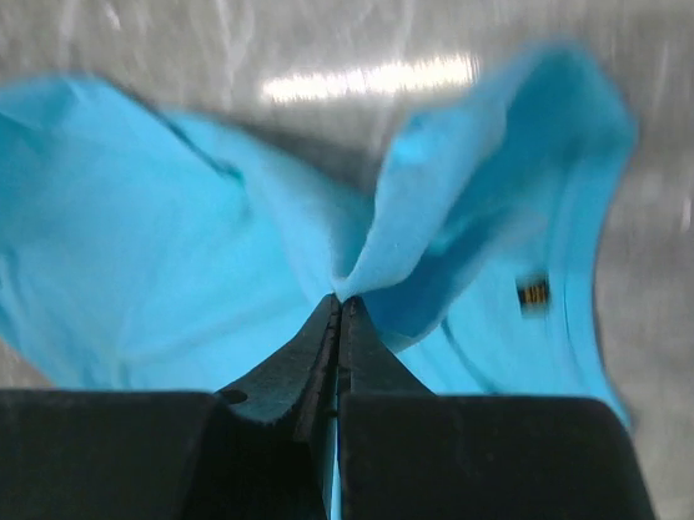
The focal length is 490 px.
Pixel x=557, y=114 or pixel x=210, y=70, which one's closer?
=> Pixel x=557, y=114.
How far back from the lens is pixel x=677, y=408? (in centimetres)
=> Around 24.2 centimetres.
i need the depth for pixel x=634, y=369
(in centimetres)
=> Around 24.6 centimetres.
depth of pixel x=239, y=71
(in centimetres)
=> Around 30.1 centimetres.
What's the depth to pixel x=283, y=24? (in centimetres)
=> Around 27.8 centimetres.
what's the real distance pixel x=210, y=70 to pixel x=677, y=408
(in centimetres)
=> Around 32.8 centimetres.
